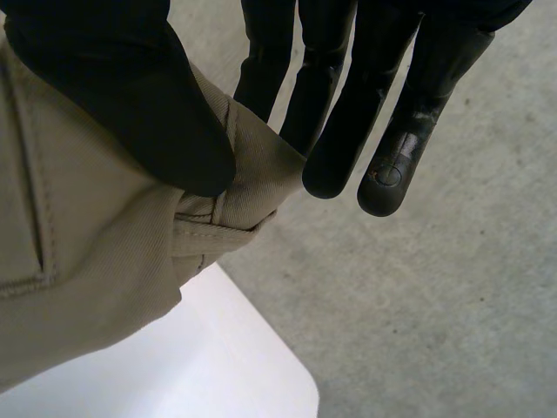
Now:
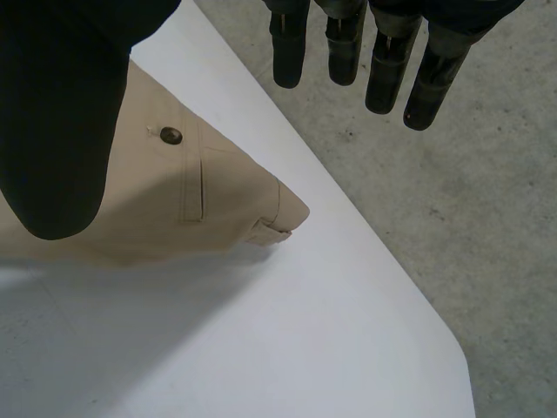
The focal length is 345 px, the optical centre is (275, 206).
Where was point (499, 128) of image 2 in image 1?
[325, 210]
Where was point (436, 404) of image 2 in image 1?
out of view
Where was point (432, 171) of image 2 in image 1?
[282, 243]
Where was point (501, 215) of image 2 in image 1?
[334, 276]
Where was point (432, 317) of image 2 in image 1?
[291, 363]
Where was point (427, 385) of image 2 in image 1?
out of view
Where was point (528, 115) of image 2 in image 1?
[342, 202]
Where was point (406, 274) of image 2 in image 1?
[270, 328]
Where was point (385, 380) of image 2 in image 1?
out of view
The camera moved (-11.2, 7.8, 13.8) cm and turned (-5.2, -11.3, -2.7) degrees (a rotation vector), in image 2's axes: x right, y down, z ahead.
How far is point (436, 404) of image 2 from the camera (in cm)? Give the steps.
Match in image 1: out of view, so can't triangulate
Estimated depth ≈ 40.4 cm
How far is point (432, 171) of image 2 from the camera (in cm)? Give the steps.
Match in image 1: (282, 243)
Lens distortion: small
Corrected for the turn = (282, 243) rotated by (5.2, 11.3, 2.7) degrees = (350, 214)
Parallax in x = 350 − 432 = -82 px
Pixels from centre = 350 − 275 = 75 px
Depth = (focal length × move right − pixels from centre × move ahead) / parallax = (345 × (-11.2) − 75 × 13.8) / (-82) = (-3864 − 1035) / (-82) = -4899 / (-82) = 59.7 cm
